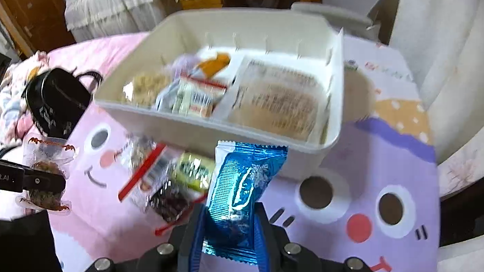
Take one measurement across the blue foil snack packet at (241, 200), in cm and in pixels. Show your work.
Actual span ≈ 6.9 cm
Edges: (230, 259), (253, 143)
Span in pixels = sqrt((253 - 230)^2 + (259 - 143)^2) = 118 px
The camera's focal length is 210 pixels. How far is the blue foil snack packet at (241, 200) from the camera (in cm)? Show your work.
Distance = focal length * actual span / span in pixels = 210 * 6.9 / 118 = 12.3 cm
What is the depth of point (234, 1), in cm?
117.7
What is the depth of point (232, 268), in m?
0.194
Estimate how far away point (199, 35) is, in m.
0.368
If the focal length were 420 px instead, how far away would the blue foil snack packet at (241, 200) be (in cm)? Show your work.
Distance = focal length * actual span / span in pixels = 420 * 6.9 / 118 = 24.6 cm
